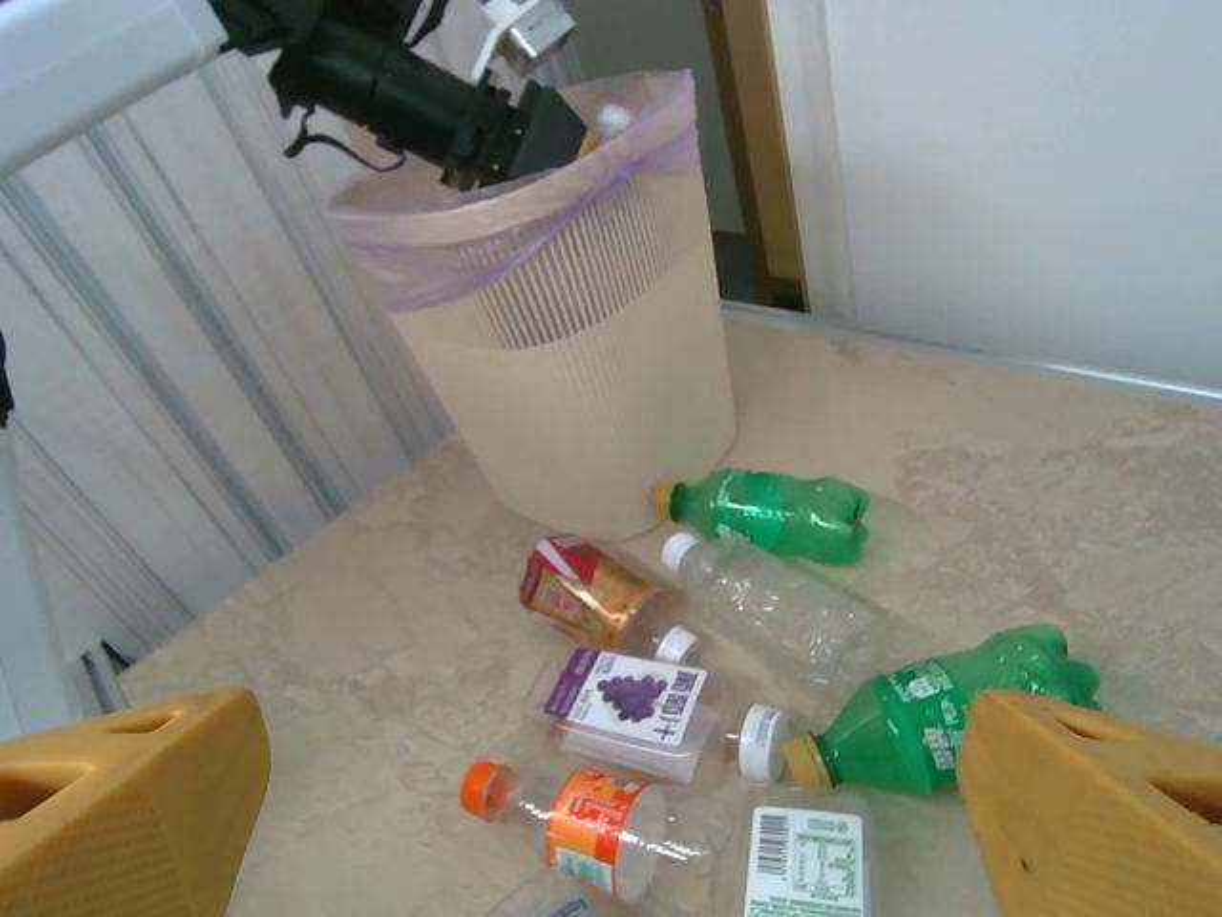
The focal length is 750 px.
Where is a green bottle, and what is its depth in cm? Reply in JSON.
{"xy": [774, 512], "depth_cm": 53.6}
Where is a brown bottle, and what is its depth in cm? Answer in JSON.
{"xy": [604, 598], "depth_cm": 50.4}
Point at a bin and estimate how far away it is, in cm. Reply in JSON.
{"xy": [573, 363], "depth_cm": 52.1}
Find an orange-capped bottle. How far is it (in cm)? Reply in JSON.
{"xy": [583, 818], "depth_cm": 38.1}
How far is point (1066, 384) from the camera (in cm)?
62.5
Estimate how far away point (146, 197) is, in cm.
65.8
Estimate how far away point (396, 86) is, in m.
0.439
